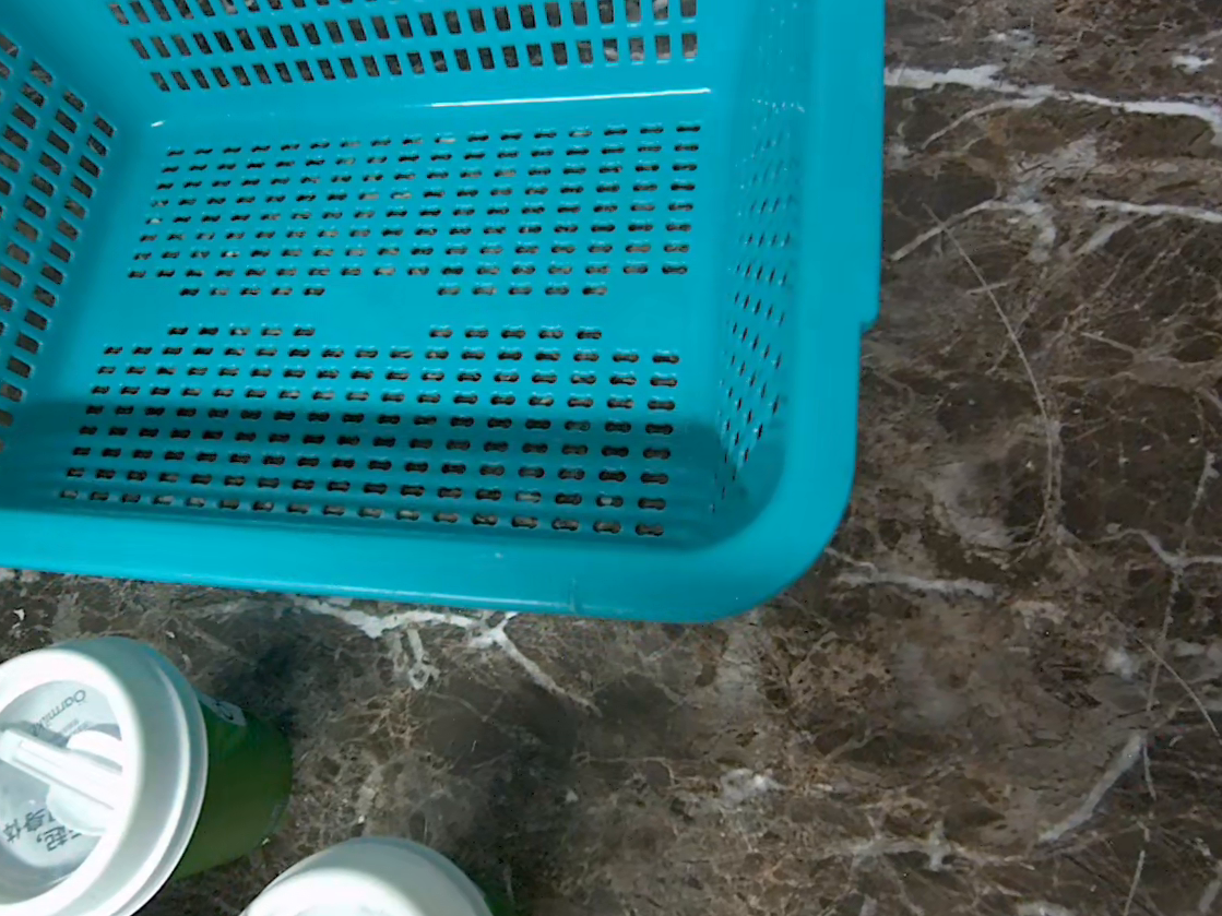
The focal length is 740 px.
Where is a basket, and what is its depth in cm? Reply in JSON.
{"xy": [272, 233], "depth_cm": 32.5}
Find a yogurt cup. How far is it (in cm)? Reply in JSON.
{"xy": [104, 783], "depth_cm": 19.3}
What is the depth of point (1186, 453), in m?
0.237
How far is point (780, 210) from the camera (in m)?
0.189
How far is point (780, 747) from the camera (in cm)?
23.3
